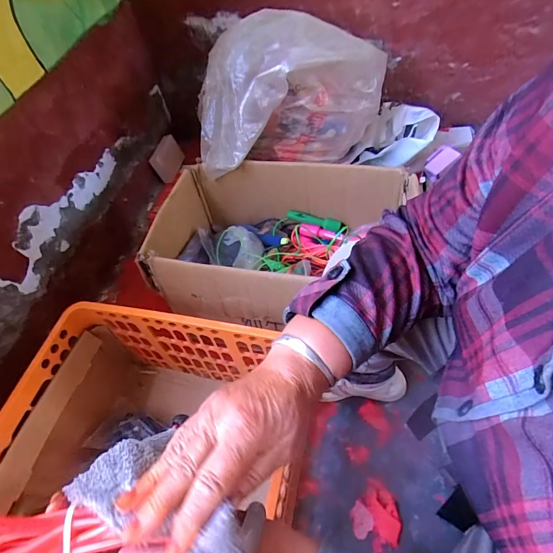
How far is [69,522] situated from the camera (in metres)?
0.230

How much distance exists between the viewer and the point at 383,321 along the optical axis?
319mm

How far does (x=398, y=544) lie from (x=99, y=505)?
0.631m

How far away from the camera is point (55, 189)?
0.916 m

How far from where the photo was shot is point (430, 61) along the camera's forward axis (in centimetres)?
109.1

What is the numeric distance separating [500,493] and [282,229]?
0.794 m

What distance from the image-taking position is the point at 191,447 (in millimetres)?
238

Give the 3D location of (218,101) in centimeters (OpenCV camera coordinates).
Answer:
(-14.1, -42.6, 87.7)

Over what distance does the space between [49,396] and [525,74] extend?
1.478 m

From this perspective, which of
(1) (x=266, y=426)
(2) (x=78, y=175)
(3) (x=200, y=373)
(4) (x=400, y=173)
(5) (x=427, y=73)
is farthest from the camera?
(5) (x=427, y=73)

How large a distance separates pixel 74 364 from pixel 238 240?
0.449 m

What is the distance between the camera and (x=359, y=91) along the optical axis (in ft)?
2.800

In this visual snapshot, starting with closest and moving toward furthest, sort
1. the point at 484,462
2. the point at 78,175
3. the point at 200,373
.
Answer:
the point at 484,462
the point at 200,373
the point at 78,175

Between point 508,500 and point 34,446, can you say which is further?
point 34,446

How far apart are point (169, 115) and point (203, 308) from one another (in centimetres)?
98.6

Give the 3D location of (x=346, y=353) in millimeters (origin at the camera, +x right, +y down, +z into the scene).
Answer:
(57, 63, 298)

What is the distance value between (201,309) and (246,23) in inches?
26.53

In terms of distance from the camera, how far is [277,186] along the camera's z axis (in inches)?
34.97

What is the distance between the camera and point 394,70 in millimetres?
1113

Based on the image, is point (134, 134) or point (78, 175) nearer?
point (78, 175)

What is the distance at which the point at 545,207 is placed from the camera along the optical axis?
0.733 ft

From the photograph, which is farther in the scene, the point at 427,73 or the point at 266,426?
the point at 427,73

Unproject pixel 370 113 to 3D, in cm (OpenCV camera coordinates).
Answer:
(24.8, -42.9, 95.5)
